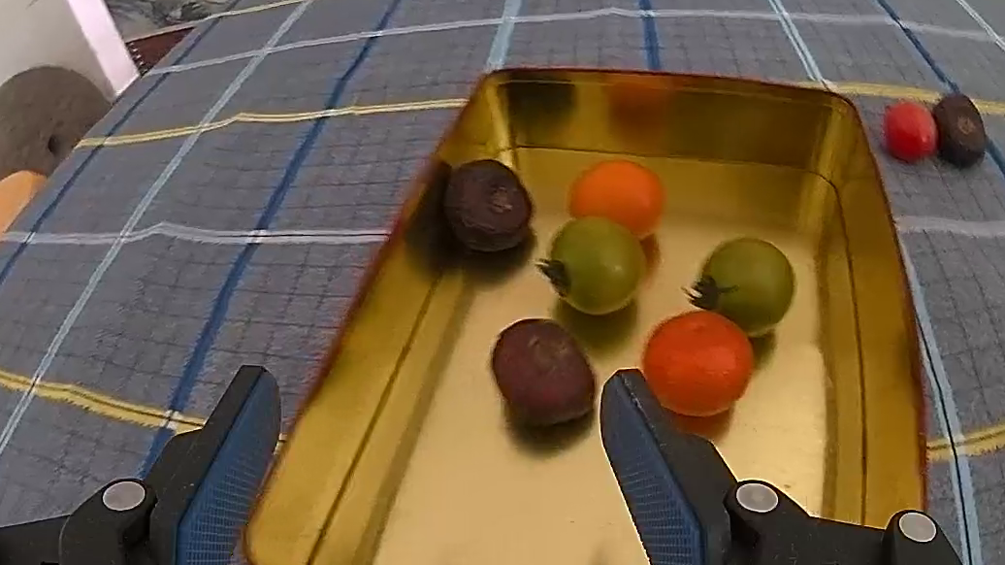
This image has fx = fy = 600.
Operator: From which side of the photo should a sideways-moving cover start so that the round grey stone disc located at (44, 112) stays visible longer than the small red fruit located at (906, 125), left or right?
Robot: right
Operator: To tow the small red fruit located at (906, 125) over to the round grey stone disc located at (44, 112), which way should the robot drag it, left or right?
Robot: left
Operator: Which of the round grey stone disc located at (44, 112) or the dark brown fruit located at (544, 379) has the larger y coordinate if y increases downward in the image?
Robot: the dark brown fruit
